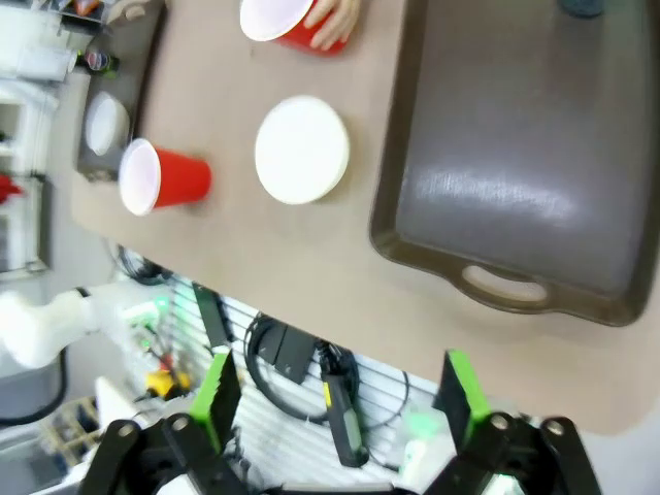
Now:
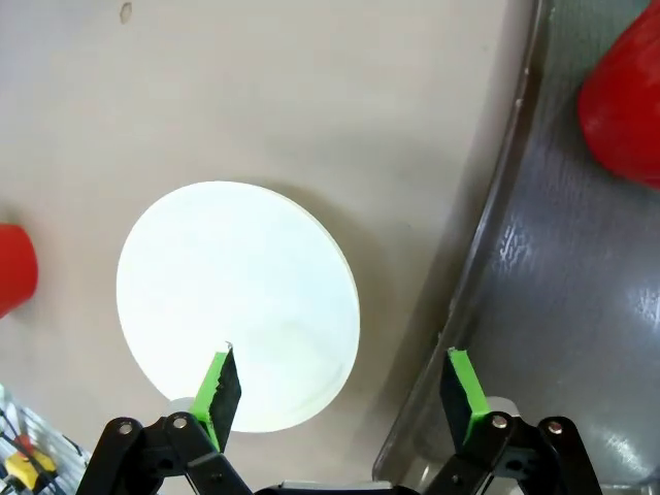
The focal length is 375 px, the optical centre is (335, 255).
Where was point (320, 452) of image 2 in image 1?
[353, 244]
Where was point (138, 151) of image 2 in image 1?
[267, 108]
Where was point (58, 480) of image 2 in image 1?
[189, 394]
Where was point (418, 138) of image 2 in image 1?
[376, 77]
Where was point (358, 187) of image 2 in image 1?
[355, 102]
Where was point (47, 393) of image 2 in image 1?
[206, 257]
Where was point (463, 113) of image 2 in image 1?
[394, 61]
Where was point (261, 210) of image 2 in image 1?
[308, 106]
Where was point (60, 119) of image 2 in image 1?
[226, 102]
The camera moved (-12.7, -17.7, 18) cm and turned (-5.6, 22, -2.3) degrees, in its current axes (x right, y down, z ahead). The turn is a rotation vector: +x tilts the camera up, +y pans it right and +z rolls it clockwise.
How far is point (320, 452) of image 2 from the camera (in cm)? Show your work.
Match in image 1: (353, 244)
Lens distortion: too large to triangulate
Depth ≈ 21.1 cm
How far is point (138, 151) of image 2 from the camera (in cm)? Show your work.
Match in image 1: (267, 108)
Lens distortion: too large to triangulate
Depth ≈ 18.9 cm
